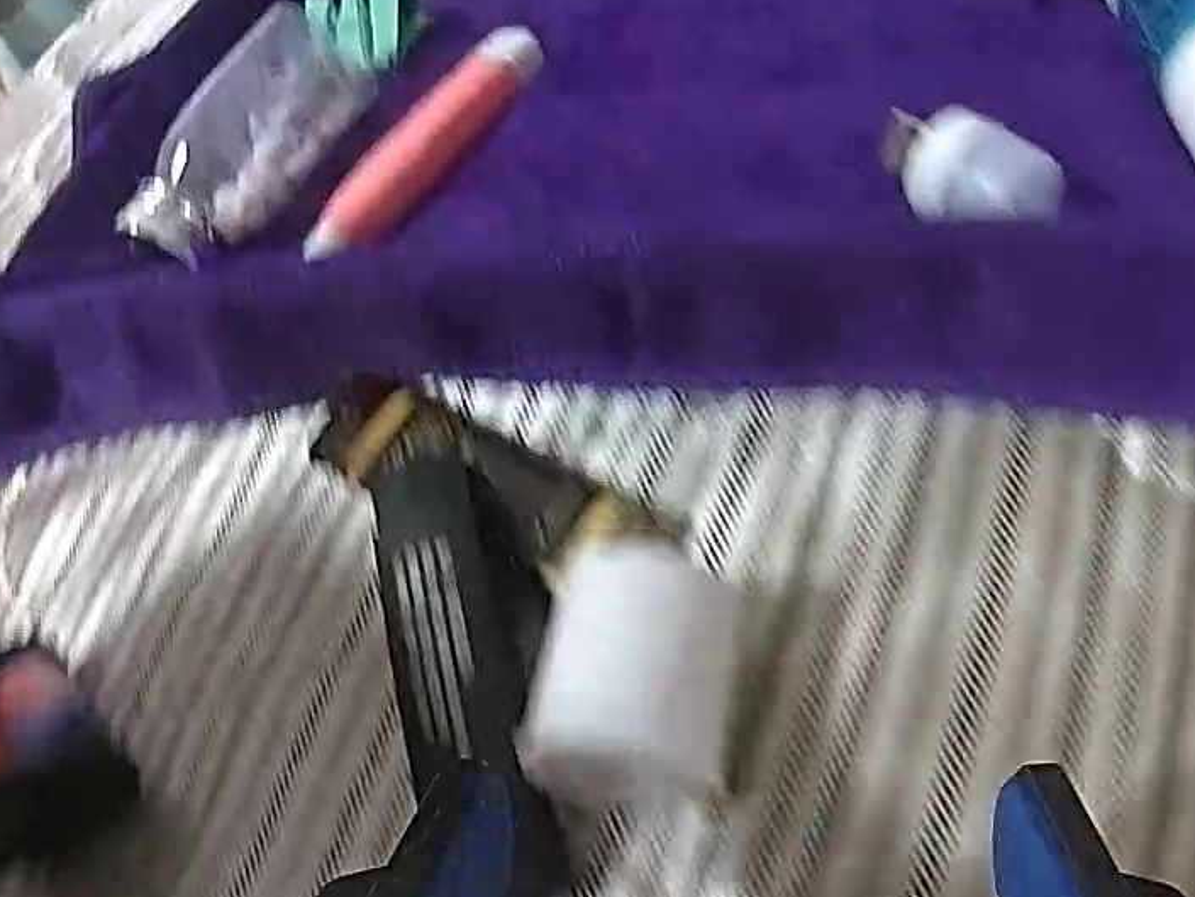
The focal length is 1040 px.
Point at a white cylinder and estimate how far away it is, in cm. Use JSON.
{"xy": [643, 645], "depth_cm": 14.3}
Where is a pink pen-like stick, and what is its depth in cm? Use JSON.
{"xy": [416, 155], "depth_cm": 23.6}
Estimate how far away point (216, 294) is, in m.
0.192
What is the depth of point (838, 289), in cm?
16.6
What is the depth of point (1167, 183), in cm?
19.4
